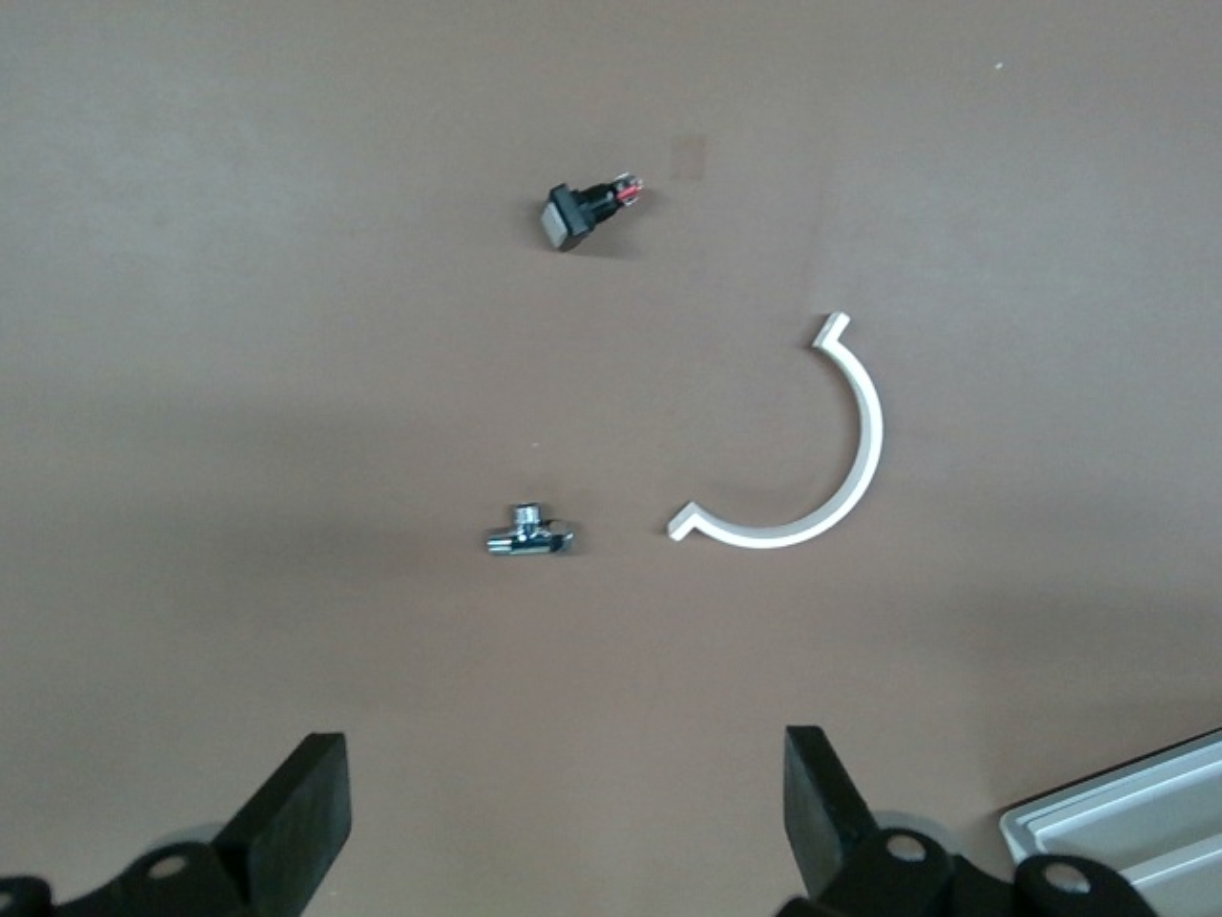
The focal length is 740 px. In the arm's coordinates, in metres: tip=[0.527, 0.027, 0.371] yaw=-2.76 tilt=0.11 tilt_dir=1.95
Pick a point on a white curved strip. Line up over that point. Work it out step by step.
White curved strip: pixel (694, 516)
Where the gripper would land: (602, 448)
Offset right in the picture ≈ 0.064 m
Offset up in the picture ≈ -0.047 m
Picture right, in the arm's axes = (cos(yaw), sin(yaw)) = (cos(-2.76), sin(-2.76)) = (-0.928, -0.372)
Picture up, in the arm's axes = (-sin(yaw), cos(yaw)) = (0.372, -0.928)
Move = offset right × picture right + offset up × picture up = 0.064 × (-0.928, -0.372) + (-0.047) × (0.372, -0.928) = (-0.077, 0.020) m
Target = tip + move = (0.527, 0.027) + (-0.077, 0.020) = (0.450, 0.047) m
Length of the move = √((-0.077)² + 0.020²) = 0.080 m
Lined up before moving (within 0.02 m)? 0.080 ≥ 0.02, so no
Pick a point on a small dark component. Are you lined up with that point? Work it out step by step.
Small dark component: pixel (569, 218)
Where the gripper would land: (602, 448)
Offset right in the picture ≈ -0.017 m
Offset up in the picture ≈ 0.153 m
Picture right, in the arm's axes = (cos(yaw), sin(yaw)) = (cos(-2.76), sin(-2.76)) = (-0.928, -0.372)
Picture up, in the arm's axes = (-sin(yaw), cos(yaw)) = (0.372, -0.928)
Move = offset right × picture right + offset up × picture up = -0.017 × (-0.928, -0.372) + 0.153 × (0.372, -0.928) = (0.073, -0.136) m
Target = tip + move = (0.527, 0.027) + (0.073, -0.136) = (0.600, -0.109) m
Length of the move = √(0.073² + (-0.136)²) = 0.154 m
Lined up (within 0.02 m)? 0.154 ≥ 0.02, so no
